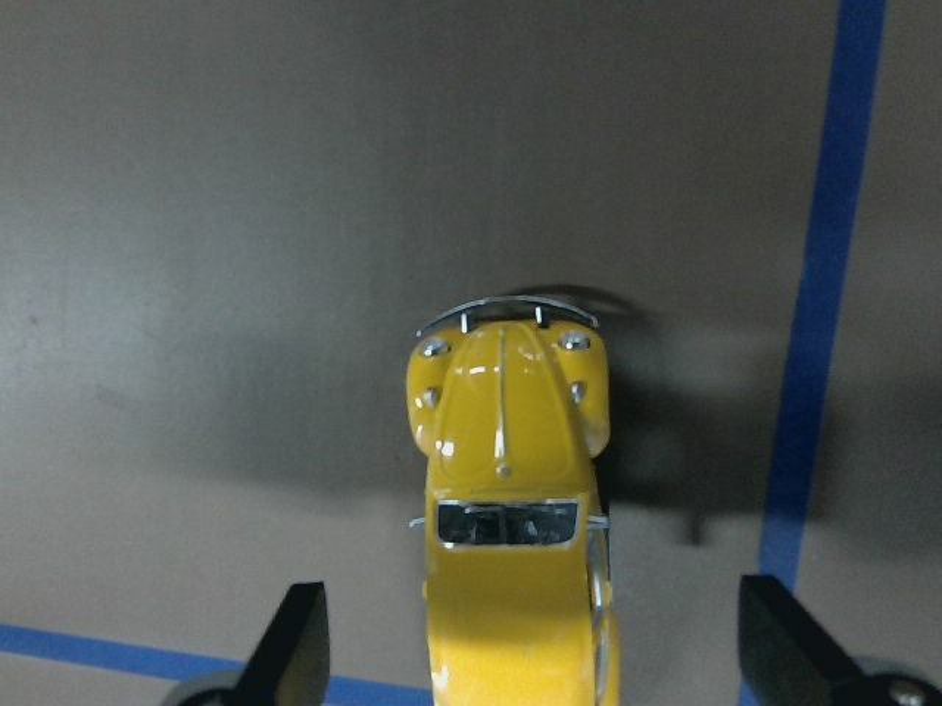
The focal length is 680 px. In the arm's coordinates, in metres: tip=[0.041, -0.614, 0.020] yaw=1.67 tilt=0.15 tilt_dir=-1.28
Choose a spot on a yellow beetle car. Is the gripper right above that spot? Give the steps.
Yellow beetle car: at (508, 371)
Going straight down, the gripper lands at: (527, 600)
Gap right in the image ~ -0.004 m
Gap up in the image ~ 0.055 m
Image right, in the arm's axes = (cos(yaw), sin(yaw)) = (cos(1.67), sin(1.67)) = (-0.099, 0.995)
Image up, in the arm's axes = (-sin(yaw), cos(yaw)) = (-0.995, -0.099)
Move = gap right * image right + gap up * image up = -0.004 * (-0.099, 0.995) + 0.055 * (-0.995, -0.099) = (-0.054, -0.009) m
Target = tip + move = (0.041, -0.614) + (-0.054, -0.009) = (-0.013, -0.623) m
Length of the move = sqrt((-0.054)**2 + (-0.009)**2) = 0.055 m
Lined up (within 0.02 m)? 0.055 >= 0.02, so no
